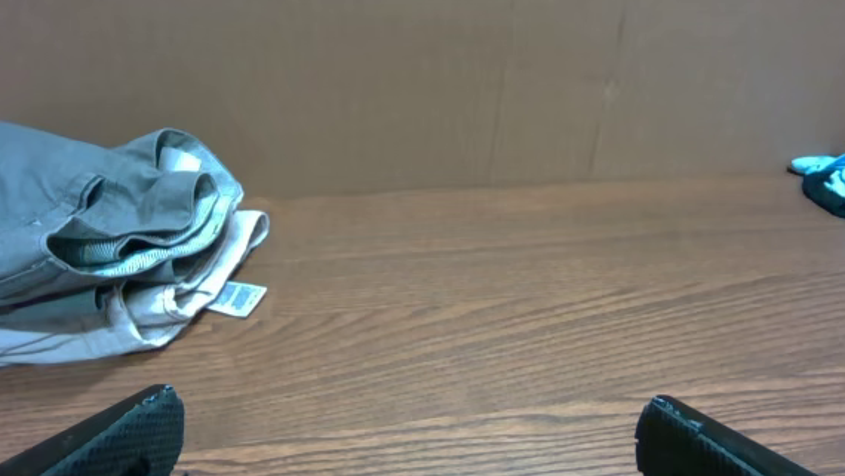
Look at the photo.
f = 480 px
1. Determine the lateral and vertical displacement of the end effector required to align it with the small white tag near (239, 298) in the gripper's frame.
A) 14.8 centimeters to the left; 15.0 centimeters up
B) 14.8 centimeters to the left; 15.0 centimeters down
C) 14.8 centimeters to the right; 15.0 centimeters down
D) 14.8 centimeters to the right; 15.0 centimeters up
B)
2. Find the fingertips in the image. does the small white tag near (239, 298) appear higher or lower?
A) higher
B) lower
A)
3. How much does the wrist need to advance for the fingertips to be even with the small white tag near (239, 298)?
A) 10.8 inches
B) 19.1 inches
A)
